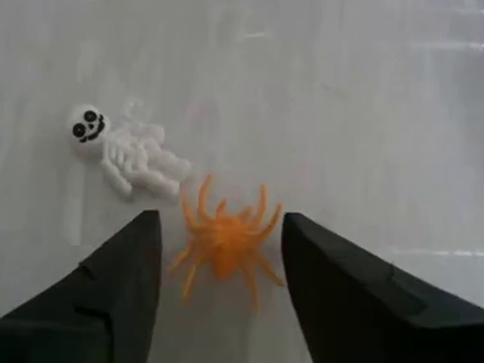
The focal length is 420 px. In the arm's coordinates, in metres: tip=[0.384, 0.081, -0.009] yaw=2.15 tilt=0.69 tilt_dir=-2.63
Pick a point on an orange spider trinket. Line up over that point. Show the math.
Orange spider trinket: at (225, 247)
Going straight down, the gripper lands at: (230, 237)
Offset right in the image ~ -0.001 m
Offset up in the image ~ -0.003 m
Image right, in the arm's axes = (cos(yaw), sin(yaw)) = (cos(2.15), sin(2.15)) = (-0.547, 0.837)
Image up, in the arm's axes = (-sin(yaw), cos(yaw)) = (-0.837, -0.547)
Move = offset right * image right + offset up * image up = -0.001 * (-0.547, 0.837) + (-0.003) * (-0.837, -0.547) = (0.003, 0.001) m
New position = tip + move = (0.384, 0.081) + (0.003, 0.001) = (0.387, 0.082) m
Length of the move = sqrt(0.003**2 + 0.001**2) = 0.003 m
Lined up before moving (within 0.02 m)? 0.003 < 0.02, so yes
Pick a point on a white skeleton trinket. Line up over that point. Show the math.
White skeleton trinket: at (127, 152)
Going straight down, the gripper lands at: (230, 237)
Offset right in the image ~ -0.028 m
Offset up in the image ~ 0.022 m
Image right, in the arm's axes = (cos(yaw), sin(yaw)) = (cos(2.15), sin(2.15)) = (-0.547, 0.837)
Image up, in the arm's axes = (-sin(yaw), cos(yaw)) = (-0.837, -0.547)
Move = offset right * image right + offset up * image up = -0.028 * (-0.547, 0.837) + 0.022 * (-0.837, -0.547) = (-0.003, -0.035) m
New position = tip + move = (0.384, 0.081) + (-0.003, -0.035) = (0.381, 0.046) m
Length of the move = sqrt((-0.003)**2 + (-0.035)**2) = 0.035 m
Lined up before moving (within 0.02 m)? 0.035 >= 0.02, so no
